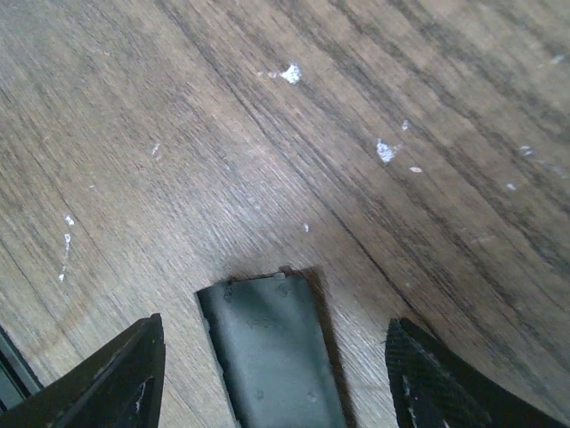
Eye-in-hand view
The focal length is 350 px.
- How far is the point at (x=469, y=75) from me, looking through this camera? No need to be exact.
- 3 inches
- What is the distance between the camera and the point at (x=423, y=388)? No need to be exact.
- 3 inches
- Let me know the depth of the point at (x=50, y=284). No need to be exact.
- 6 inches
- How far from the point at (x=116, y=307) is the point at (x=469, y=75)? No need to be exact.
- 6 inches
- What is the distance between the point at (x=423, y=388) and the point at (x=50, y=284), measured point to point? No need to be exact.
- 6 inches
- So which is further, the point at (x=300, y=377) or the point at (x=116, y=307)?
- the point at (x=116, y=307)
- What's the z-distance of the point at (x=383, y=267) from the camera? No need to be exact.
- 4 inches
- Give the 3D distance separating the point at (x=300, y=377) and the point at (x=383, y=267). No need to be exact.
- 2 inches
